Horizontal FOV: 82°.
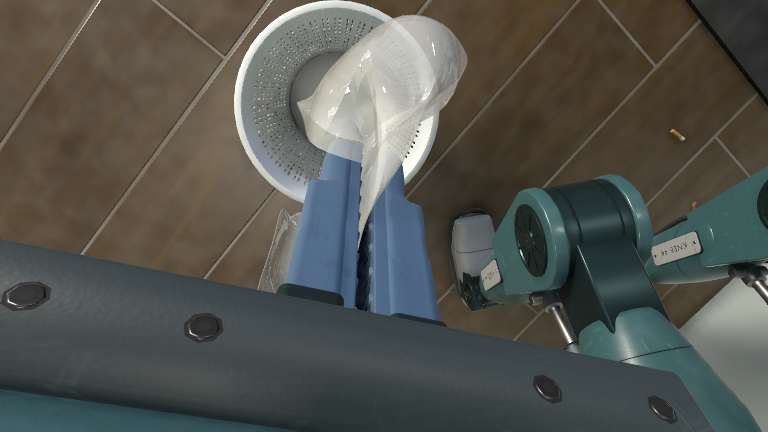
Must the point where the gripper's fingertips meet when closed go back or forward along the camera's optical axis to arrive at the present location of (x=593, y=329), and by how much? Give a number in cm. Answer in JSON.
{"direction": "forward", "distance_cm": 22.8}

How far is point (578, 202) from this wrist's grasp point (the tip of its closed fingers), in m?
0.318

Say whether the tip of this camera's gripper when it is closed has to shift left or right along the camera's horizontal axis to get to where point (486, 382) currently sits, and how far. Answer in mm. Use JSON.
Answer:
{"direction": "right", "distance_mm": 23}

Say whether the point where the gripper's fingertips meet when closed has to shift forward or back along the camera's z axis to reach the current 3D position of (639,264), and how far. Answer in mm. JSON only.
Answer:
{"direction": "forward", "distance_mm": 234}

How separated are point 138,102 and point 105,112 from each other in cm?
5.9

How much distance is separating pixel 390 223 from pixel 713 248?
0.620 m

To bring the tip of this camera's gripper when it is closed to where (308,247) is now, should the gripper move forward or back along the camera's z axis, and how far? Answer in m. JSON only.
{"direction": "back", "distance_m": 0.057}

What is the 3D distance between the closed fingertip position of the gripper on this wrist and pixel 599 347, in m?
0.313

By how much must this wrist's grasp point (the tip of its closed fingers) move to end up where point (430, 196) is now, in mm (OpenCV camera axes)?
(100, -23, 714)

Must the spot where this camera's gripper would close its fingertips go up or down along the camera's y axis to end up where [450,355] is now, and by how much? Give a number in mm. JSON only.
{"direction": "down", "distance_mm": 37}

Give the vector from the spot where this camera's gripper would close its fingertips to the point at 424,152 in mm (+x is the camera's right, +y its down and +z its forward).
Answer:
(61, -66, 415)

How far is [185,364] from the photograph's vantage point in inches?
2.06

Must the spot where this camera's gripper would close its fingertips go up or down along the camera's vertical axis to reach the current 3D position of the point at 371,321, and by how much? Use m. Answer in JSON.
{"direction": "down", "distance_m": 0.032}

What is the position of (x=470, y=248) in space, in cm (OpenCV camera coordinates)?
(16.6, 6.2, 84.3)

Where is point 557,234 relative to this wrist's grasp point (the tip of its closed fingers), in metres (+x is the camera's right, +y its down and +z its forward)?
(0.164, 0.032, 0.242)

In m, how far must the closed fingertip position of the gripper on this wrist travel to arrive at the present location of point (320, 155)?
0.626

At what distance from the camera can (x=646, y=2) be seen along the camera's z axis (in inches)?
31.53

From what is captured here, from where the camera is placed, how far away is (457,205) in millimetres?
877

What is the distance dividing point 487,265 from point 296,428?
1.896 ft

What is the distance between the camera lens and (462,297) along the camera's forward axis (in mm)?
884
